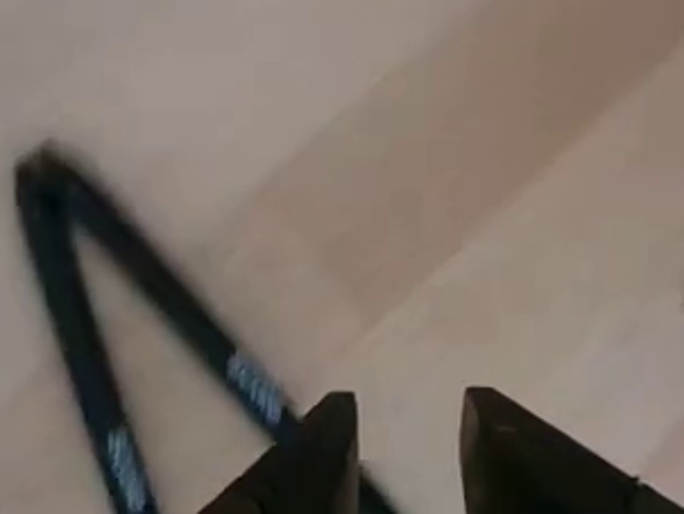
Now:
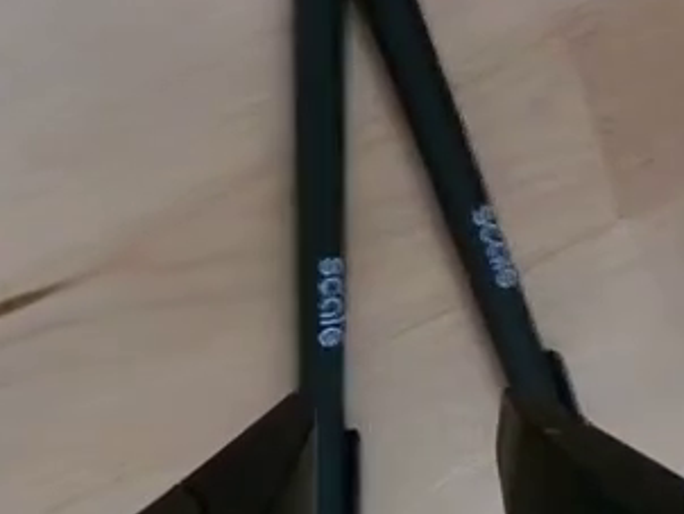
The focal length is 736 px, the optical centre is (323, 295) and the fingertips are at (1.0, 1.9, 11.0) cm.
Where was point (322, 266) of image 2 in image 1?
[111, 436]
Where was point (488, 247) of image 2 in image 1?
[250, 392]
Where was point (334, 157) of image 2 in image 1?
[92, 354]
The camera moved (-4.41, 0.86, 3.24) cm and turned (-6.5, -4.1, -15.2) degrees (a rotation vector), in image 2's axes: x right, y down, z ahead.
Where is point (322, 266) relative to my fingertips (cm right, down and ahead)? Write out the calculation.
In image 1: (111, 436)
Lens distortion: small
Without the rotation = (111, 436) rotated by (6.5, 4.1, 15.2) degrees = (151, 298)
Parallax in x = 151 - 322 = -171 px
Pixels from centre = 151 - 323 = -172 px
Depth = (focal length * move right - pixels from centre * move ahead) / parallax = (736 * (-4.41) - (-172) * 3.24) / (-171) = (-3245.76 - (-557.28)) / (-171) = -2688.48 / (-171) = 15.7 cm
Right of the camera = (x - centre x) * depth / focal length = (322 - 323) * 15.7 / 736 = 0.0 cm
Down from the camera = (y - centre y) * depth / focal length = (266 - 295) * 15.7 / 736 = -0.6 cm
Offset = (right, down, depth) - fingertips = (0.0, -0.6, 15.7) - (1.0, 1.9, 11.0) = (-1.0, -2.5, 4.7) cm
Would the fingertips close on that exact spot? no
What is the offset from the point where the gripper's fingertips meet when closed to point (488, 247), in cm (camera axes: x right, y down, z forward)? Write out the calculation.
In image 1: (250, 392)
Lens distortion: small
Without the rotation = (250, 392) rotated by (6.5, 4.1, 15.2) degrees = (291, 293)
Parallax in x = 291 - 488 = -197 px
Pixels from centre = 291 - 323 = -32 px
Depth = (focal length * move right - pixels from centre * move ahead) / parallax = (736 * (-4.41) - (-32) * 3.24) / (-197) = (-3245.76 - (-103.68)) / (-197) = -3142.08 / (-197) = 15.9 cm
Right of the camera = (x - centre x) * depth / focal length = (488 - 323) * 15.9 / 736 = 3.6 cm
Down from the camera = (y - centre y) * depth / focal length = (247 - 295) * 15.9 / 736 = -1.0 cm
Offset = (right, down, depth) - fingertips = (3.6, -1.0, 15.9) - (1.0, 1.9, 11.0) = (2.6, -2.9, 4.9) cm
Would the fingertips close on that exact spot? no
